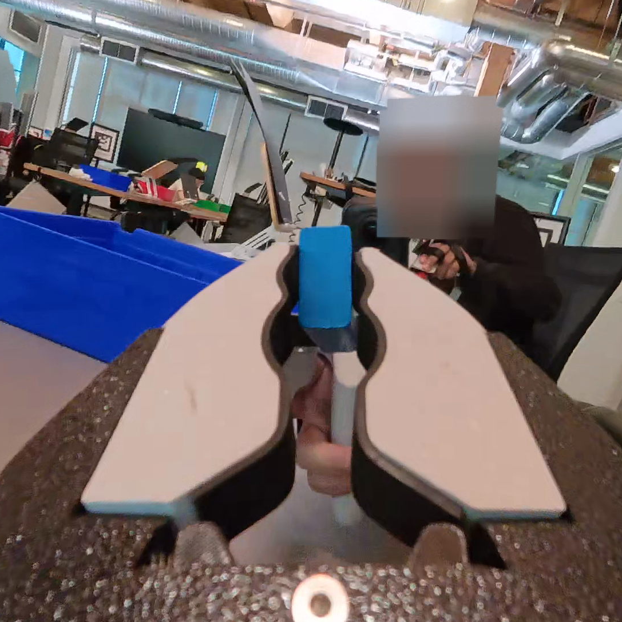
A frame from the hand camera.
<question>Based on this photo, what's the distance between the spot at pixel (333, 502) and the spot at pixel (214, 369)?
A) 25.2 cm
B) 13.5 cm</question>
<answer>A</answer>
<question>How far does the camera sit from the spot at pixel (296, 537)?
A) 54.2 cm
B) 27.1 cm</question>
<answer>B</answer>
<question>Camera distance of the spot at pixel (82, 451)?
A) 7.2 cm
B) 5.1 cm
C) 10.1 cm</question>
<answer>A</answer>
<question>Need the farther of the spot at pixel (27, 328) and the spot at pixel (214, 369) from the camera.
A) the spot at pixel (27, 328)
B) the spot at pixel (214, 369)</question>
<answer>A</answer>
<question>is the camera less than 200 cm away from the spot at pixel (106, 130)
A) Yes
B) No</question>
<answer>B</answer>
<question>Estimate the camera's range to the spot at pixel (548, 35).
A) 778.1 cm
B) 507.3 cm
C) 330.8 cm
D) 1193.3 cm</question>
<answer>C</answer>
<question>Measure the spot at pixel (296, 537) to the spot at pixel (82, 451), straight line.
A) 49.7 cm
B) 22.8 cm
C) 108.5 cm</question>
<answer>B</answer>
